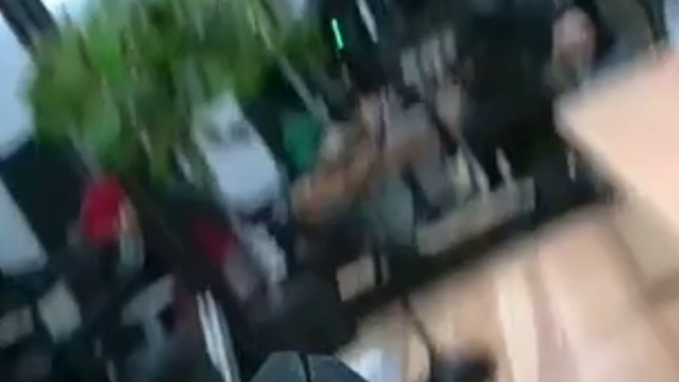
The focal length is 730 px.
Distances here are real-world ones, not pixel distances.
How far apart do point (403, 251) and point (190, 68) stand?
0.296m

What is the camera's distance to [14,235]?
10.128 feet

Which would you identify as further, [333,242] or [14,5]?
[333,242]

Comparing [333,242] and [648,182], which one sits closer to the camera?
[648,182]

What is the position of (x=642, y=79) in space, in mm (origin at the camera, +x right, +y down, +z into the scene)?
(174, -63, 458)

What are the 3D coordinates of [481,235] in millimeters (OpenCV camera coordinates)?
(137, 45, 740)

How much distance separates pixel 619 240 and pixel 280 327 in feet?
0.962

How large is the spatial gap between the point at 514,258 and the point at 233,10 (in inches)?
13.57

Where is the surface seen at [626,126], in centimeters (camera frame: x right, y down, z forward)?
(14.4, -3.1, 39.6)

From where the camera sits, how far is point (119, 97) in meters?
0.589

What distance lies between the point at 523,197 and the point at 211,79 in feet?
1.064

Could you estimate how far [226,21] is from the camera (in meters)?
0.626

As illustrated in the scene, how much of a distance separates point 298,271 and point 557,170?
26.5cm

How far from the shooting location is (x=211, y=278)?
0.785 metres

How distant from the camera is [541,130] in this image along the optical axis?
715mm

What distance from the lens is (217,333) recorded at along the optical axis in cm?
76.5

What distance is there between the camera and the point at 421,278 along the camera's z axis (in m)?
0.763

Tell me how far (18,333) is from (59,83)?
259.4cm

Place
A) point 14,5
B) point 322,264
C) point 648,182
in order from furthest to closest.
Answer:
point 322,264 > point 14,5 > point 648,182

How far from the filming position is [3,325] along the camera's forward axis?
9.327ft

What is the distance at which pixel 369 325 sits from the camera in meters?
0.756

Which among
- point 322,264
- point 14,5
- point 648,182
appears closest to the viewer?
point 648,182
